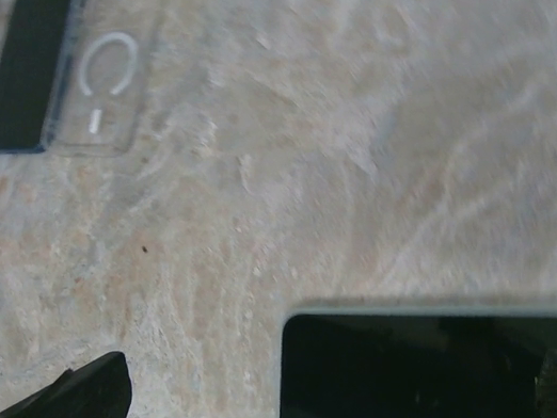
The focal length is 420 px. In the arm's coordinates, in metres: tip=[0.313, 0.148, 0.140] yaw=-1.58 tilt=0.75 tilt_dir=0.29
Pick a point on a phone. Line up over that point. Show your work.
Phone: pixel (430, 388)
Going straight down, the gripper lands at: (399, 349)
Gap right in the picture ≈ 0.014 m
Gap up in the picture ≈ -0.018 m
Picture right, in the arm's axes = (cos(yaw), sin(yaw)) = (cos(-1.58), sin(-1.58)) = (-0.009, -1.000)
Picture up, in the arm's axes = (-sin(yaw), cos(yaw)) = (1.000, -0.009)
Move = gap right * picture right + gap up * picture up = 0.014 * (-0.009, -1.000) + (-0.018) * (1.000, -0.009) = (-0.018, -0.014) m
Target = tip + move = (0.313, 0.148) + (-0.018, -0.014) = (0.295, 0.134) m
Length of the move = sqrt((-0.018)^2 + (-0.014)^2) = 0.023 m
Lined up before moving (within 0.02 m)? 0.023 >= 0.02, so no
